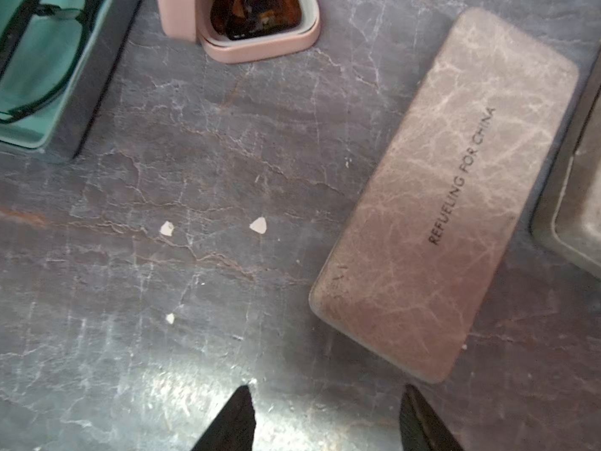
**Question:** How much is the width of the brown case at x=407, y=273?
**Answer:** Around 65 mm.

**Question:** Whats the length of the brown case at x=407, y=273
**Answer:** Around 156 mm.

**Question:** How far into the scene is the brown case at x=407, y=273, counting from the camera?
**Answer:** Around 124 mm.

